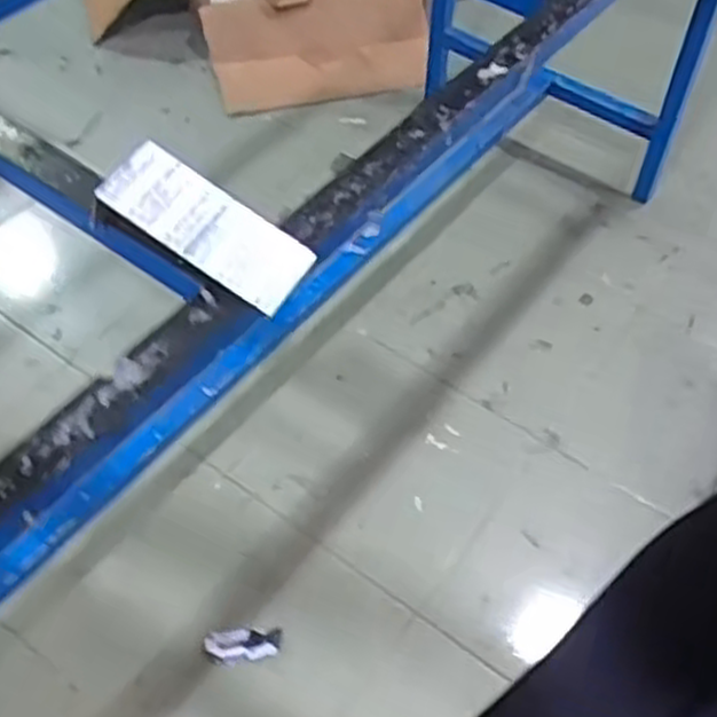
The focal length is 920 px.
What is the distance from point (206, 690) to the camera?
1416 millimetres

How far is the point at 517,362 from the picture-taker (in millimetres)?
1781

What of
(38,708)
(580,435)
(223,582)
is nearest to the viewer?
(38,708)

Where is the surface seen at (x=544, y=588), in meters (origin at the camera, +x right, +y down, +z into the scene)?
(0.304, 0.374, 1.518)

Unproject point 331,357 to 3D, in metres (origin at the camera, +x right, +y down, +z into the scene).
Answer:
(-0.052, -0.002, 1.796)

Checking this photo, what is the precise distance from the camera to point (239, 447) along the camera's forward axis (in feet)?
5.468

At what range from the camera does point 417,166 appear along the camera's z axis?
964mm

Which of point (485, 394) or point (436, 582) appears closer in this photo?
point (436, 582)

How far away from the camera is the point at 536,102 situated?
2.014 m

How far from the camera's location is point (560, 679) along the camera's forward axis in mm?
478

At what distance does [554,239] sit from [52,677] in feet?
4.240

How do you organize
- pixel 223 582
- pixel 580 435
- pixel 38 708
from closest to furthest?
pixel 38 708 < pixel 223 582 < pixel 580 435

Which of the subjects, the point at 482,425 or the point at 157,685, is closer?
the point at 157,685

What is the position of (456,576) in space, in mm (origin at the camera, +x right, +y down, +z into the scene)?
(161, 357, 1527)

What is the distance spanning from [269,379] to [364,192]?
86.2cm

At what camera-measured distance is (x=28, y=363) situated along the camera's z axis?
1.774m

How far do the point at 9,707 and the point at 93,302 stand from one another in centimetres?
72.8

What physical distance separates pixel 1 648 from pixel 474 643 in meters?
0.732

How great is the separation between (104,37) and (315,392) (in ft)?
4.347

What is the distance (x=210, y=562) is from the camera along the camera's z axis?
1.585 m

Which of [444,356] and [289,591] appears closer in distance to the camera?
[289,591]

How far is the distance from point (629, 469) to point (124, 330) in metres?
0.986

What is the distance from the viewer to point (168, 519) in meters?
1.647
